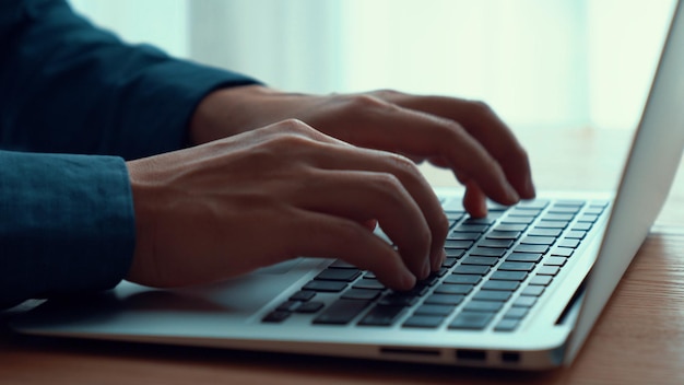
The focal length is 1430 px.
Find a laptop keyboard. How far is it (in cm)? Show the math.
Position in the image: (466, 275)
Endpoints: (262, 321), (603, 212)
Apparent size = √((603 - 262)² + (321 - 212)²) = 358 px
Actual size ≈ 17.5 cm
Distance = focal length · actual size / apparent size = 1430 · 17.5 / 358 = 69.9 cm
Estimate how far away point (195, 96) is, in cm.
99.8
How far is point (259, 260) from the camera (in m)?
0.684
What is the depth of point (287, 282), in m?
0.701
